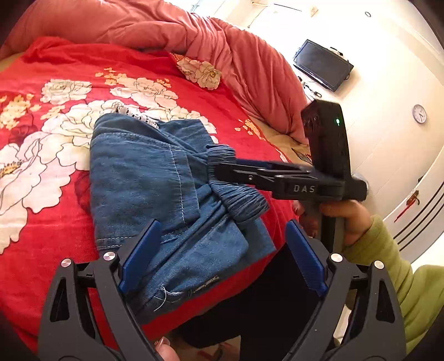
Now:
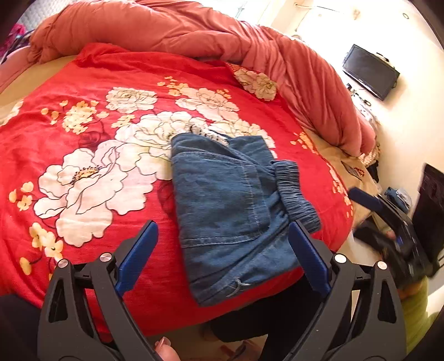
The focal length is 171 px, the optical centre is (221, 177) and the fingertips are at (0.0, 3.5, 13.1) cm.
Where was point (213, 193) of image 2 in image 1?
[132, 180]
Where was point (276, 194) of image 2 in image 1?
[208, 186]
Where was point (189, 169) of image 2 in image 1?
[106, 151]
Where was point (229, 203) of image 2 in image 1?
[152, 193]
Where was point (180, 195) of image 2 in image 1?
[94, 183]
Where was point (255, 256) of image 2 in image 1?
[184, 254]
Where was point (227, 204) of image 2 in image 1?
[149, 195]
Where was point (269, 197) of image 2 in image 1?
[200, 187]
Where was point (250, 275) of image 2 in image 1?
[179, 281]
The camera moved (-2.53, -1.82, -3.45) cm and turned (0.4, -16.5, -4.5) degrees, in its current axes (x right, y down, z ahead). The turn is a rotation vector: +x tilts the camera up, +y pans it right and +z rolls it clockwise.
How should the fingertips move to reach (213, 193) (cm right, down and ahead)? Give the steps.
Same point in image 1: (132, 180)
Lens distortion: too large to triangulate
Depth ≈ 16.3 cm
Right of the camera = (x − centre x) × depth ÷ focal length = (213 − 221) × 16.3 ÷ 171 = -0.8 cm
Down from the camera = (y − centre y) × depth ÷ focal length = (193 − 177) × 16.3 ÷ 171 = 1.5 cm
From the fingertips = (right, down, depth) − fingertips = (-0.8, 1.5, 16.3) − (0.0, 3.5, 13.1) = (-0.8, -2.0, 3.2) cm
Between the fingers? no
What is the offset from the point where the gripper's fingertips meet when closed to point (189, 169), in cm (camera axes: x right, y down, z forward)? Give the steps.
Same point in image 1: (106, 151)
Lens distortion: too large to triangulate
Depth ≈ 17.3 cm
Right of the camera = (x − centre x) × depth ÷ focal length = (189 − 221) × 17.3 ÷ 171 = -3.2 cm
Down from the camera = (y − centre y) × depth ÷ focal length = (169 − 177) × 17.3 ÷ 171 = -0.8 cm
From the fingertips = (right, down, depth) − fingertips = (-3.2, -0.8, 17.3) − (0.0, 3.5, 13.1) = (-3.2, -4.3, 4.2) cm
Between the fingers? no
